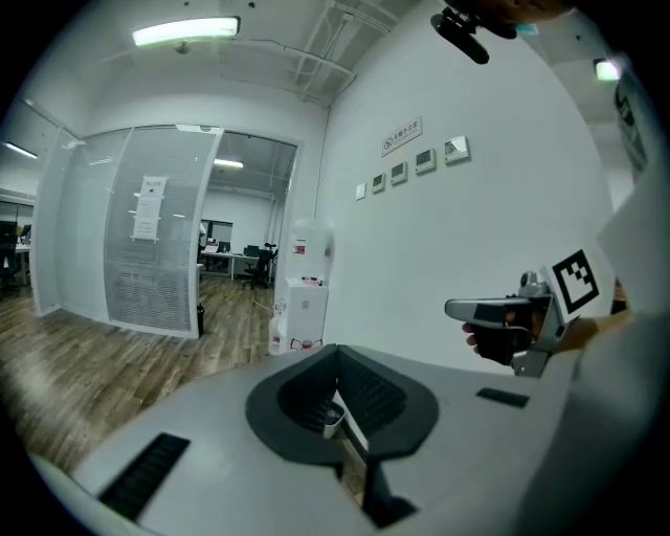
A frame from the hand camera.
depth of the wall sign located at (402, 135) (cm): 57.3
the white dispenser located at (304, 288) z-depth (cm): 106.3
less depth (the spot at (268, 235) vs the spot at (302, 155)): spot at (302, 155)
